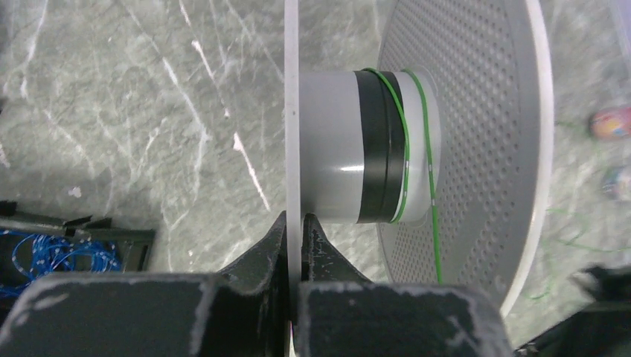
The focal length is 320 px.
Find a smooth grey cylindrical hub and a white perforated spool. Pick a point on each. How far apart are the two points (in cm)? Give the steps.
Smooth grey cylindrical hub: at (356, 165), depth ≈ 14.2 cm
White perforated spool: at (476, 40), depth ≈ 12.0 cm
Gap in the image plane ≈ 6.3 cm
Depth gap = 14.2 - 12.0 = 2.2 cm
Distance = √(gap in the image plane² + depth gap²) = √(6.3² + 2.2²) = 6.7 cm
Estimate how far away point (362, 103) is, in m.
0.144
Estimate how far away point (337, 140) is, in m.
0.140
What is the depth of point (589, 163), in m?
0.487
